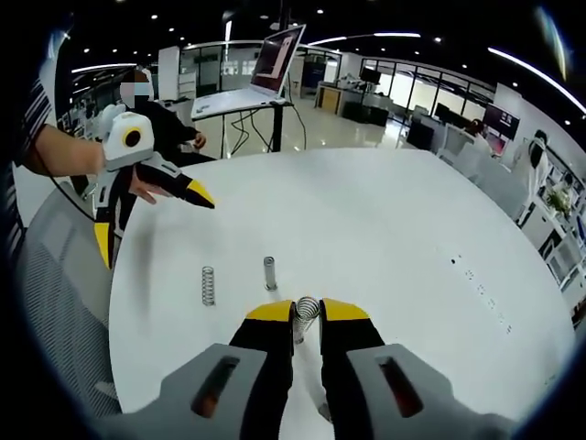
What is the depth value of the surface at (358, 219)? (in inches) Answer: Roughly 13.9in.
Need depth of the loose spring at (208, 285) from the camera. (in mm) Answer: 220mm or so.
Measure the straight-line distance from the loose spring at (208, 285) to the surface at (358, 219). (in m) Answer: roughly 0.277m
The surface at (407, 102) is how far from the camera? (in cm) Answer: Somewhere near 405.7cm.
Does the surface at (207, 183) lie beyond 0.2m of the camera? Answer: Yes.
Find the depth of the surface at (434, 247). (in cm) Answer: 31.1cm or so.
